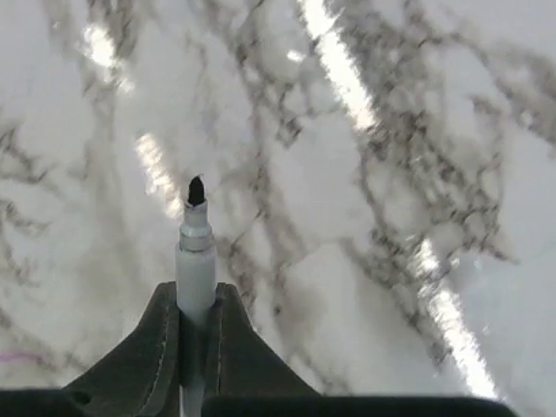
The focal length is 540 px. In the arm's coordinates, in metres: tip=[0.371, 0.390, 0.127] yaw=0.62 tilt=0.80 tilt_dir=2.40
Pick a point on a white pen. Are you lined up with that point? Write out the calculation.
White pen: at (197, 253)
Going straight down, the gripper lands at: (260, 246)
Gap right in the picture: about 0.009 m, ignoring height (the point only appears left of the landing spot because of the viewpoint)
Gap up in the picture: about 0.017 m
Picture right, in the arm's axes = (cos(yaw), sin(yaw)) = (cos(0.62), sin(0.62)) = (0.814, 0.581)
Picture up, in the arm's axes = (-sin(yaw), cos(yaw)) = (-0.581, 0.814)
Move = gap right * picture right + gap up * picture up = 0.009 * (0.814, 0.581) + 0.017 * (-0.581, 0.814) = (-0.003, 0.019) m
Target = tip + move = (0.371, 0.390) + (-0.003, 0.019) = (0.368, 0.409) m
Length of the move = sqrt((-0.003)^2 + 0.019^2) = 0.019 m
Lined up (within 0.02 m)? 0.019 < 0.02, so yes
